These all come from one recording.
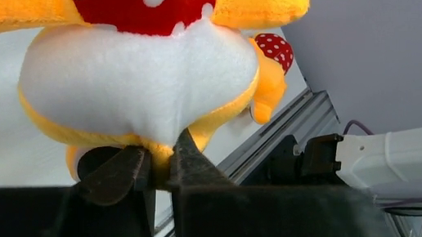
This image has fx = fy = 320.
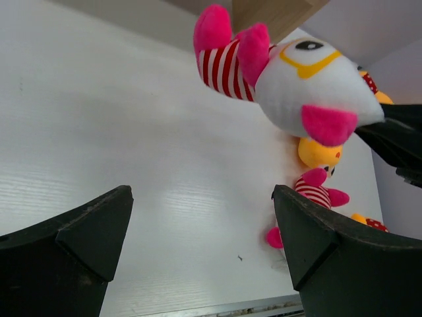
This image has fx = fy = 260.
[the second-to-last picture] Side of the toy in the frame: left.
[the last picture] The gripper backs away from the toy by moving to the left.
